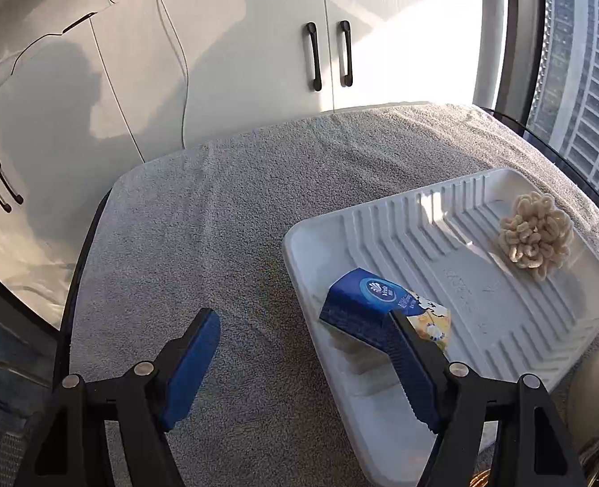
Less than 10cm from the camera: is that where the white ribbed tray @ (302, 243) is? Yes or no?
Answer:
no
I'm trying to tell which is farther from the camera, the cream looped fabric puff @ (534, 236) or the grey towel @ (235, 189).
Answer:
the grey towel
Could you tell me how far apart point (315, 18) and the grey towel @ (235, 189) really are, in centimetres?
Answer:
33.2cm
